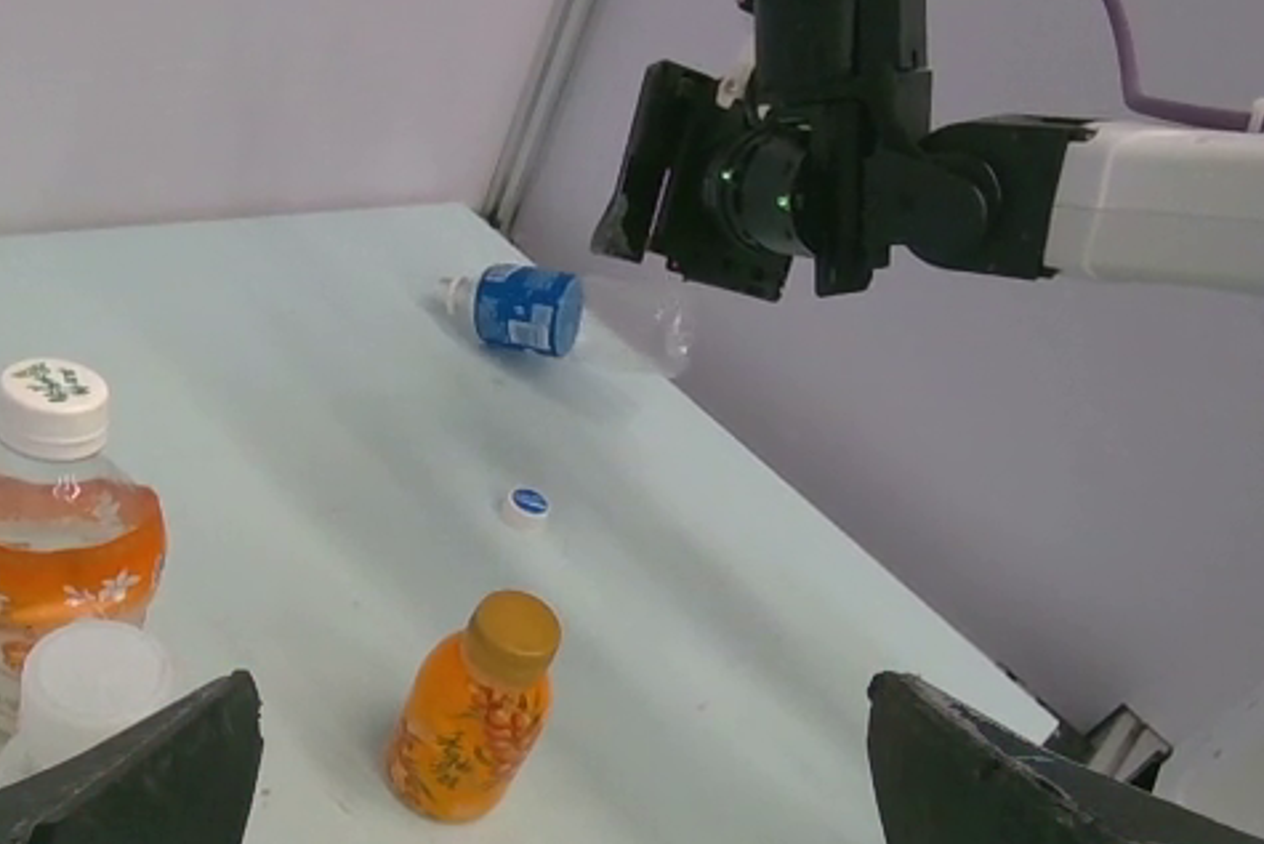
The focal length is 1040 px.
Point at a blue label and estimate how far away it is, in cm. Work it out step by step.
Pixel: (525, 312)
Opposite edges: (478, 302), (580, 317)
Span in pixels = sqrt((580 - 478)**2 + (317 - 302)**2) = 103 px
Physical span ~ 7.9 cm
Distance from the camera = focal length * physical span / span in pixels = 1040 * 7.9 / 103 = 79.8 cm
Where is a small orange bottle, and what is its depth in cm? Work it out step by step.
Pixel: (477, 709)
Opposite edges: (416, 680), (540, 730)
Span in pixels = sqrt((540 - 416)**2 + (730 - 680)**2) = 134 px
Physical span ~ 6.0 cm
Distance from the camera = focal length * physical span / span in pixels = 1040 * 6.0 / 134 = 46.6 cm
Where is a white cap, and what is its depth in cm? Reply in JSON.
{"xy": [86, 690], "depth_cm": 23.0}
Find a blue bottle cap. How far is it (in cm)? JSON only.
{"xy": [528, 501], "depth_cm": 68.5}
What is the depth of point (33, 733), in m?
0.229
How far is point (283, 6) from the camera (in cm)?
73.0
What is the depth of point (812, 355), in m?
0.885
